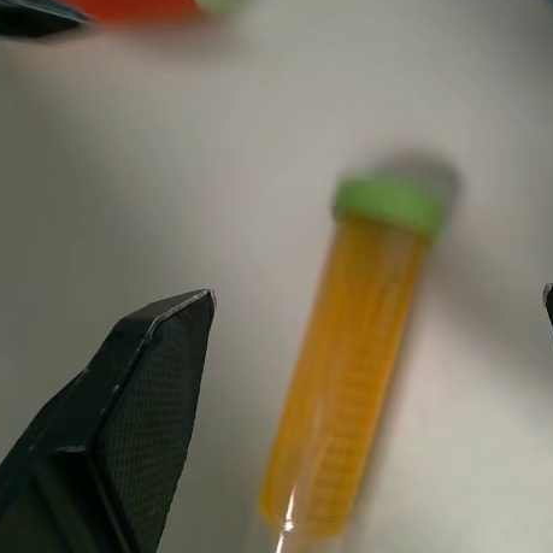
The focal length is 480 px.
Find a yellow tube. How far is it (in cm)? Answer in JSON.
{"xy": [390, 221], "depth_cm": 14.7}
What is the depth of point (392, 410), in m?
0.155
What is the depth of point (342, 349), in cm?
14.8
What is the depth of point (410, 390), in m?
0.154
